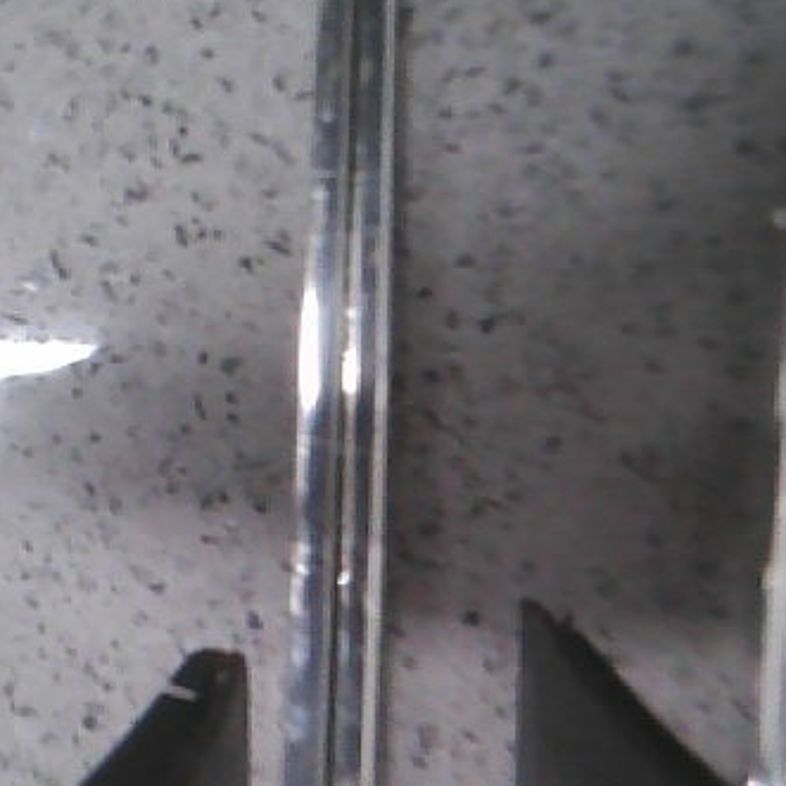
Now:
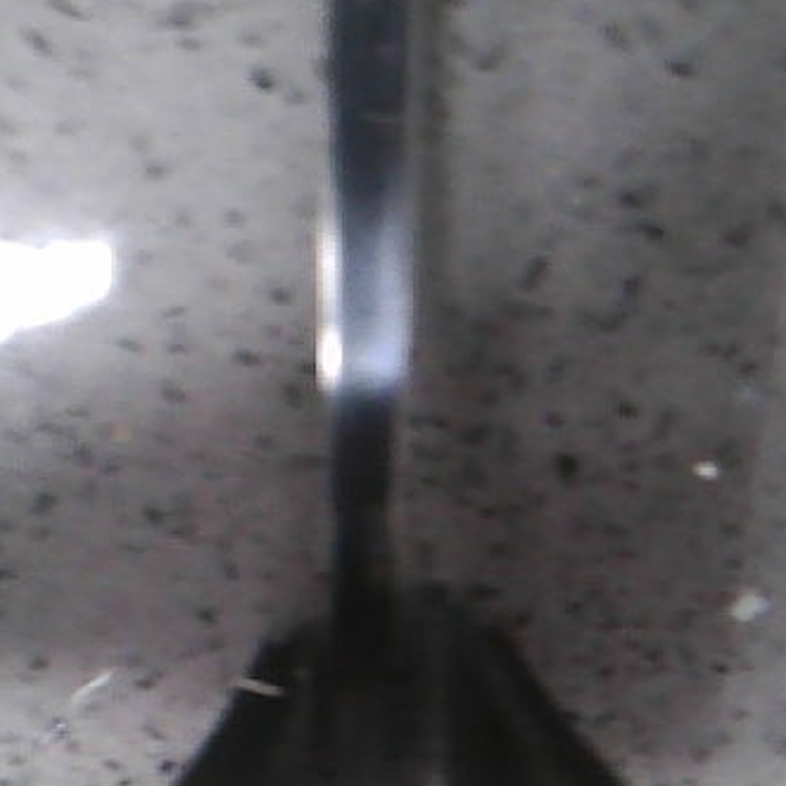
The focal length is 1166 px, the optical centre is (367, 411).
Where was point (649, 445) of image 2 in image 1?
out of view
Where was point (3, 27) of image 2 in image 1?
[584, 104]
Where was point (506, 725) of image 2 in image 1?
on the gripper
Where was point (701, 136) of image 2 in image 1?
out of view
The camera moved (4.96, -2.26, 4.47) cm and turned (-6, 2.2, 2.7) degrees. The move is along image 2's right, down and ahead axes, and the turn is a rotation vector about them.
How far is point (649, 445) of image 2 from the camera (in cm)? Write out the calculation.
In image 1: out of view, so can't triangulate
Depth ≈ 11.7 cm
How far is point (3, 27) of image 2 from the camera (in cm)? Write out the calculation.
In image 1: (584, 104)
Lens distortion: small
Corrected for the turn = (584, 104) rotated by (6, -2.2, -2.7) degrees = (527, -38)
Parallax in x = 527 - 3 = 524 px
Pixels from centre = 527 - 367 = 160 px
Depth = (focal length × move right - pixels from centre × move ahead) / parallax = (1166 × 4.96 - 160 × 4.47) / 524 = (5783.36 - 715.2) / 524 = 5068.16 / 524 = 9.7 cm
